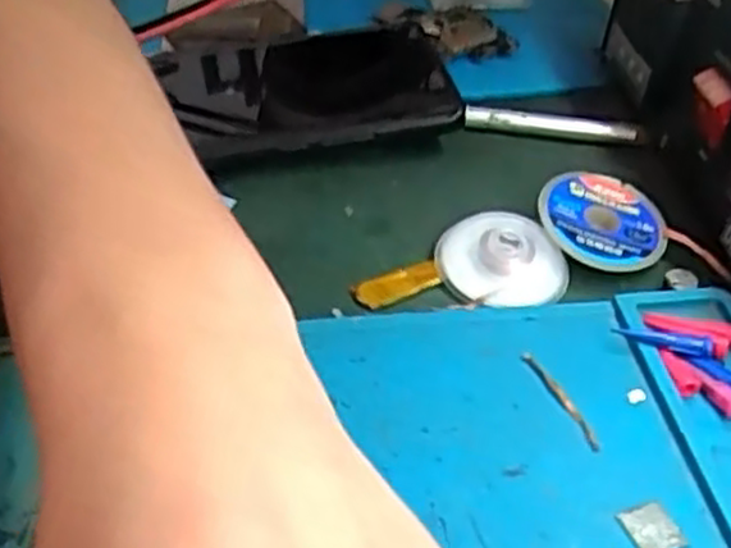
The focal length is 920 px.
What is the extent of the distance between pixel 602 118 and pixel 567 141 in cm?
1.6

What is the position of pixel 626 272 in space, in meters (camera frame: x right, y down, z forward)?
(0.089, -0.001, 0.316)

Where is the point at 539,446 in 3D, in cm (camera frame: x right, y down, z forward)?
(4.9, 4.9, 26.1)

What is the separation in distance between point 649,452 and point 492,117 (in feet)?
0.550

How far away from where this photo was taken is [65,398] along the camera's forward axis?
0.157 m

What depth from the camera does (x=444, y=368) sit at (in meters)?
0.280

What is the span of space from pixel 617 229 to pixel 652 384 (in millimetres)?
66

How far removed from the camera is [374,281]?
30.8 centimetres

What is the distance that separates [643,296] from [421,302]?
7.4 centimetres

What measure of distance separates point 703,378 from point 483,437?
0.233 ft

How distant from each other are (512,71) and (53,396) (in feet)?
1.032

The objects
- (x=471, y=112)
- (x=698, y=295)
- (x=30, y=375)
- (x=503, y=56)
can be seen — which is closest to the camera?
(x=30, y=375)

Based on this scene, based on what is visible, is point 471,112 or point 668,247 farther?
point 471,112

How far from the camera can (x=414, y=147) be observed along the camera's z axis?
36.6 cm

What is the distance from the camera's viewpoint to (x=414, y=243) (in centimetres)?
32.5

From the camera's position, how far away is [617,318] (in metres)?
0.302

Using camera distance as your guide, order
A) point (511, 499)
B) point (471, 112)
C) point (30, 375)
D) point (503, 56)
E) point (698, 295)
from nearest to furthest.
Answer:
point (30, 375) < point (511, 499) < point (698, 295) < point (471, 112) < point (503, 56)

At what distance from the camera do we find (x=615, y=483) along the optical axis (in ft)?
0.834

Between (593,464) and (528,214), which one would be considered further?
(528,214)

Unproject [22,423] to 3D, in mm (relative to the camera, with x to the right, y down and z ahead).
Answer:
(-97, 42, 256)

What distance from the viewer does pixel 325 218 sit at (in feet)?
1.118

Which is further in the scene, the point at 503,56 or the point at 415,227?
the point at 503,56

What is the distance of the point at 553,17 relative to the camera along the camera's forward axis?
1.517 feet
